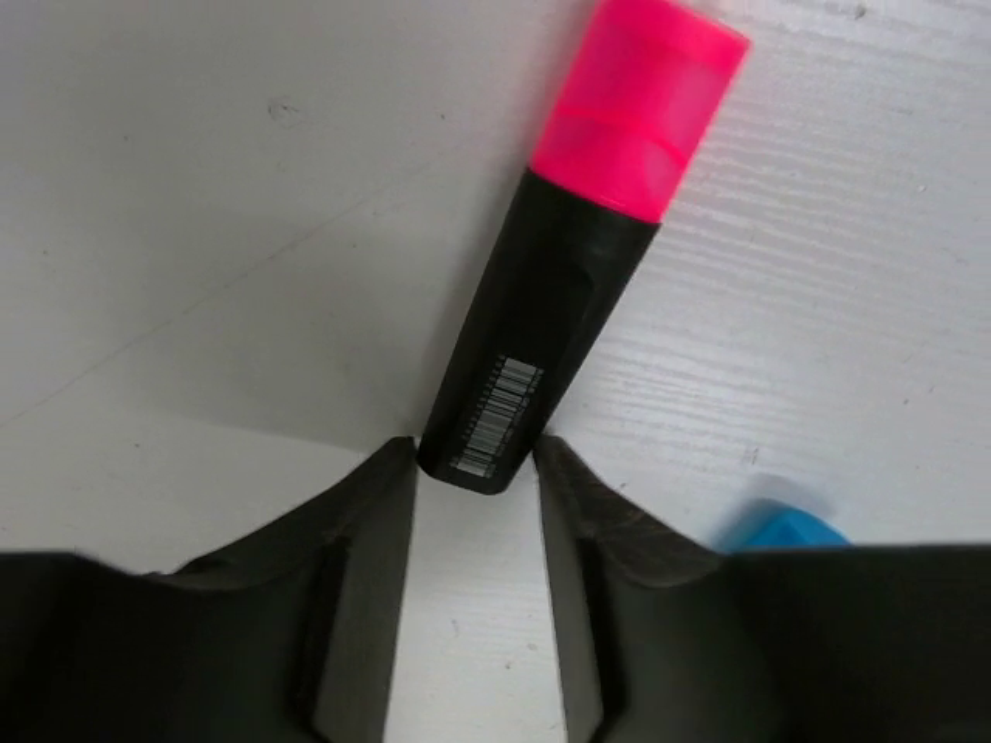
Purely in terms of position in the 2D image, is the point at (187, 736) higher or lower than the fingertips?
Lower.
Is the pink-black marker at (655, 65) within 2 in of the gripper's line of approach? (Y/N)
N.
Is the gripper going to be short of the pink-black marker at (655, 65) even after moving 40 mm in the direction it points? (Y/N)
N.
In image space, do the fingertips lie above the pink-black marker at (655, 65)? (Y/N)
N.
